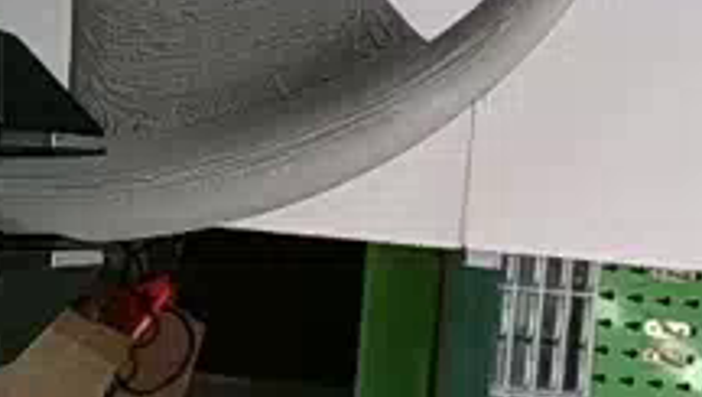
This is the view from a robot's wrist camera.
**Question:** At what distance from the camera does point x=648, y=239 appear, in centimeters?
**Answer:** About 38.1 cm.

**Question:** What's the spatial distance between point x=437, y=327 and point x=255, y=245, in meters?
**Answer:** That's roughly 0.860 m.

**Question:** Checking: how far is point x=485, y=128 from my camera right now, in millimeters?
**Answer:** About 392 mm.

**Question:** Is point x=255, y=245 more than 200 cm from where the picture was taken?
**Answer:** No.

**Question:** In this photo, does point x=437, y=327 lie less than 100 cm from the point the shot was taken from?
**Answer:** Yes.

